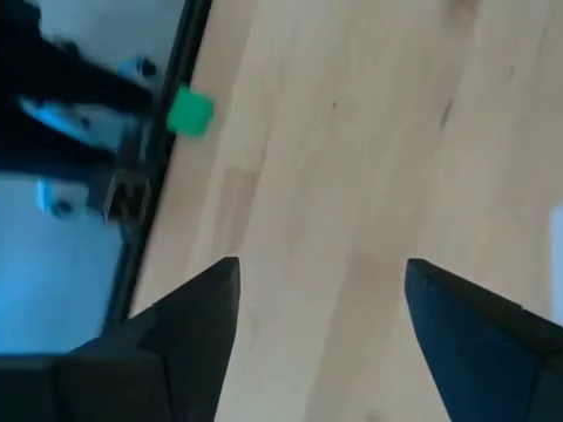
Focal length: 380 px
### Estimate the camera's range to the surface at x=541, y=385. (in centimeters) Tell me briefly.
The distance from the camera to the surface at x=541, y=385 is 5.5 cm.

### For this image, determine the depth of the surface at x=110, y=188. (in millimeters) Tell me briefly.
The camera is separated from the surface at x=110, y=188 by 325 mm.

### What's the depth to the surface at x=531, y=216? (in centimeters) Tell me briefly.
Looking through the camera, the surface at x=531, y=216 is about 26.9 cm away.

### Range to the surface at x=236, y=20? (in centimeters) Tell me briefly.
From where the picture was taken, the surface at x=236, y=20 is about 35.2 cm away.

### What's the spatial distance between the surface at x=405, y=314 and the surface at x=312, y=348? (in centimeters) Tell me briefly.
Straight-line distance, the surface at x=405, y=314 to the surface at x=312, y=348: 8.2 cm.

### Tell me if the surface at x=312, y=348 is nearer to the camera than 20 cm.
no

